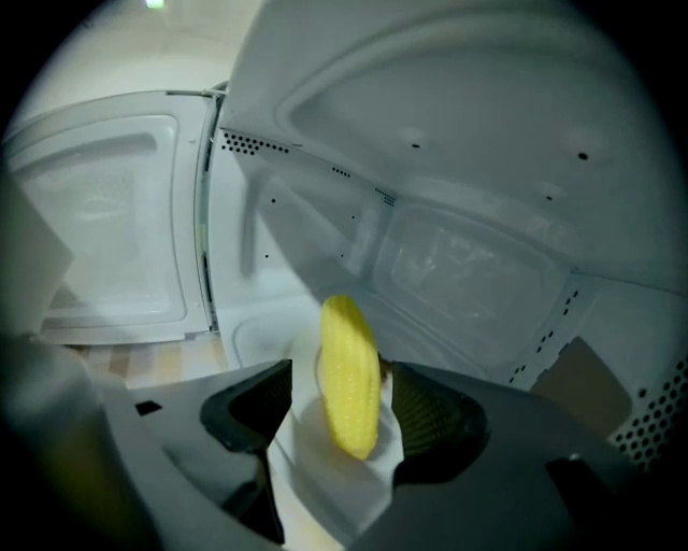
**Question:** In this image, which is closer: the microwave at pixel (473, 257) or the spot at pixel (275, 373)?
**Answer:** The spot at pixel (275, 373).

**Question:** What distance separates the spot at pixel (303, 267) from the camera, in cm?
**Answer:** ~20.8 cm.

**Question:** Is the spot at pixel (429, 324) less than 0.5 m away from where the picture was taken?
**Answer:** Yes.

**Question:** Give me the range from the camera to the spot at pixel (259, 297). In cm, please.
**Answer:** ~18.3 cm.

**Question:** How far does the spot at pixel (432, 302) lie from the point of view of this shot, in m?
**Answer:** ~0.233 m.

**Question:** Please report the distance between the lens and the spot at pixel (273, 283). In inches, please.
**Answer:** ~7.5 in.

